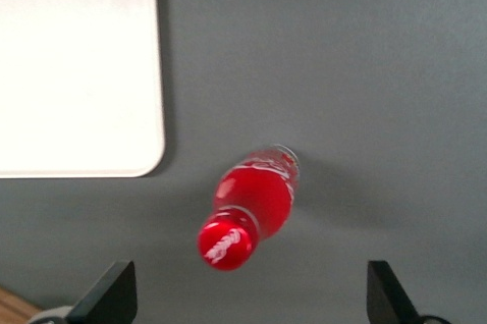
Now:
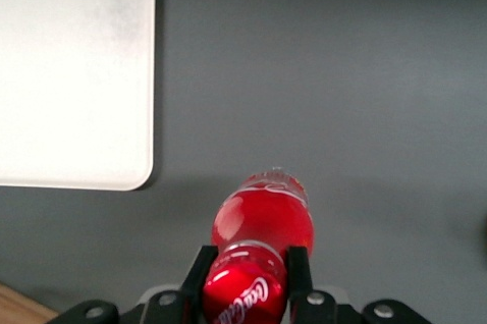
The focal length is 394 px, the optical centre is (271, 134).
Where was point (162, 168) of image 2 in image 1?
[177, 148]
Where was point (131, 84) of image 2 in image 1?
[134, 46]
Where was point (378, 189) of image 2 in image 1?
[457, 159]
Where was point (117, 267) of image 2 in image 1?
hidden
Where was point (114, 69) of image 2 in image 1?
[113, 31]
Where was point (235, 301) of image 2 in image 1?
moved
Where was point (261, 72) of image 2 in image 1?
[290, 17]
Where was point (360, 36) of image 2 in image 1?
out of view
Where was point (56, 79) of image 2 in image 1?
[49, 50]
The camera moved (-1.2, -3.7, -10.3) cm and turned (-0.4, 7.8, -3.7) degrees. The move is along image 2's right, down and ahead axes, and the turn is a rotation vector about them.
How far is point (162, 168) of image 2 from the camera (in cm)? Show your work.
In image 1: (177, 148)
Lens distortion: small
Without the rotation = (177, 148) rotated by (0.4, -7.8, 3.7) degrees = (117, 138)
Disparity in x = 117 - 162 = -45 px
Pixels from centre = 117 - 271 = -154 px
Depth = (focal length * move right - pixels from centre * move ahead) / disparity = (394 * (-1.2) - (-154) * (-10.3)) / (-45) = (-472.8 - 1586.2) / (-45) = -2059 / (-45) = 45.8 cm
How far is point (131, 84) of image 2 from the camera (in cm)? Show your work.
In image 1: (134, 46)
Lens distortion: small
Without the rotation = (134, 46) rotated by (0.4, -7.8, 3.7) degrees = (77, 27)
Disparity in y = 27 - 84 = -57 px
Pixels from centre = 27 - 134 = -107 px
Depth = (focal length * move down - pixels from centre * move ahead) / disparity = (394 * (-3.7) - (-107) * (-10.3)) / (-57) = (-1457.8 - 1102.1) / (-57) = -2559.9 / (-57) = 44.9 cm
